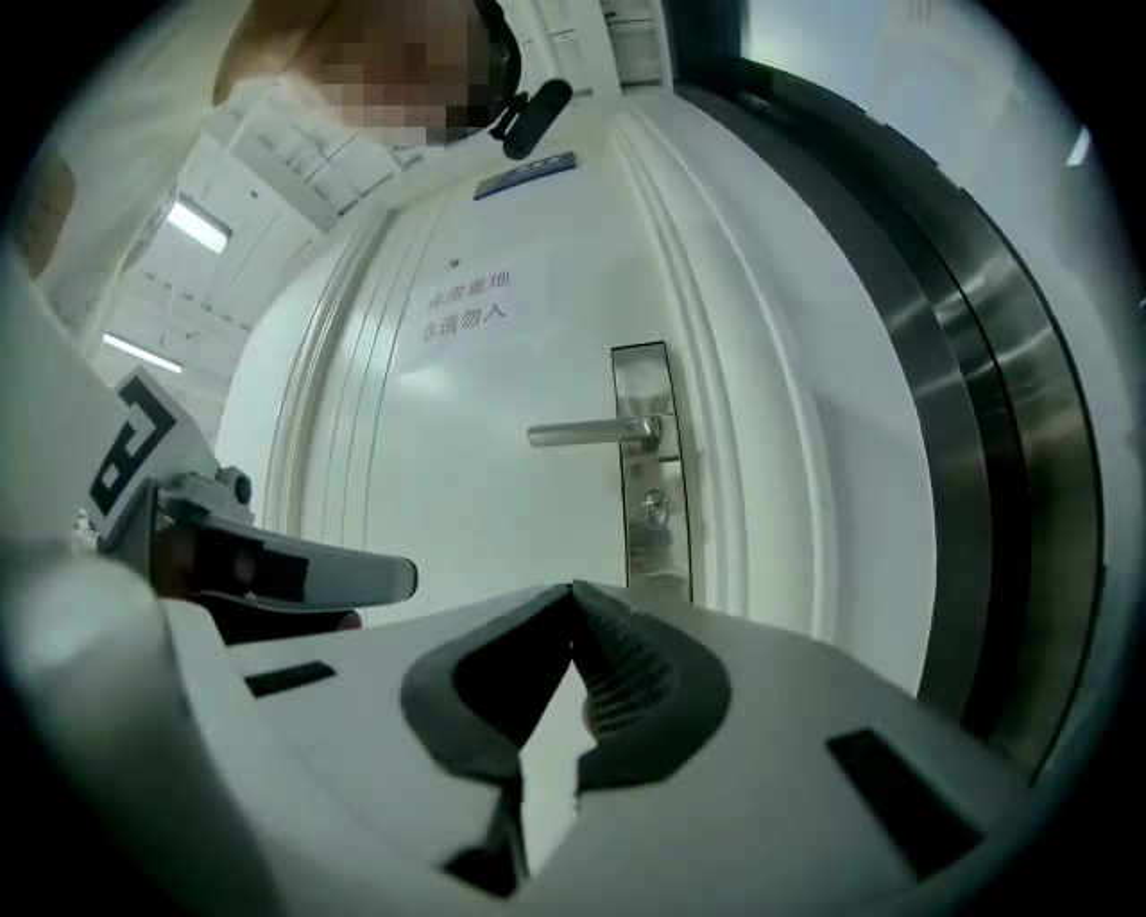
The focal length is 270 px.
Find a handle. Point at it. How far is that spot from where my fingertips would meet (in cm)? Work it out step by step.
Where the fingertips would meet: pixel (557, 582), depth ≈ 10.7 cm
Handle: pixel (634, 428), depth ≈ 25.1 cm
Forward = object depth − fingertip depth = 25.1 − 10.7 = 14.4 cm
Right of the fingertips ≈ 6.4 cm
Down from the fingertips ≈ -7.8 cm
Straight-line distance = √(forward² + right² + down²) = √(14.4² + 6.4² + (-7.8)²) = 17.6 cm
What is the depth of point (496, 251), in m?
0.449
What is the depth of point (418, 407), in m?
0.411
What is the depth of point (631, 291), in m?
0.352
